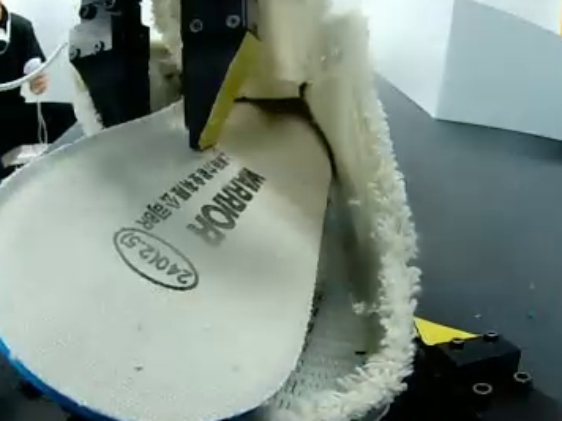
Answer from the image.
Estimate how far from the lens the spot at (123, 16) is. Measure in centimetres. 9.4
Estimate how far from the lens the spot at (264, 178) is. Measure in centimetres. 10.4
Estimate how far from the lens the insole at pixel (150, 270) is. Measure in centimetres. 6.4
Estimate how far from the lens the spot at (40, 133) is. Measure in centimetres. 95.6
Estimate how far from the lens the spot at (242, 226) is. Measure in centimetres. 8.6
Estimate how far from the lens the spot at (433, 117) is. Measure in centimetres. 33.3
